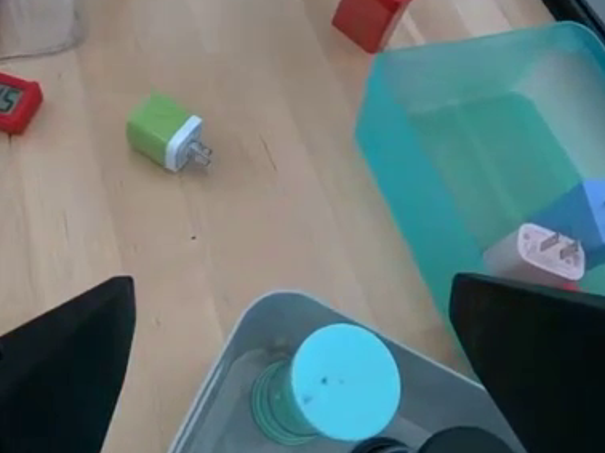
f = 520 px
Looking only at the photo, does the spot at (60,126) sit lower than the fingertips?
no

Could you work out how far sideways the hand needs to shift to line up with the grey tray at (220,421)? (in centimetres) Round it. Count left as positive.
+3

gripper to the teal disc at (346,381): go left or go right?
right

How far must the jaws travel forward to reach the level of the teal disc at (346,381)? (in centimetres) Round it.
7

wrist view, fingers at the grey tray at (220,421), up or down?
down

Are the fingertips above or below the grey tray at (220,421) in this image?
above

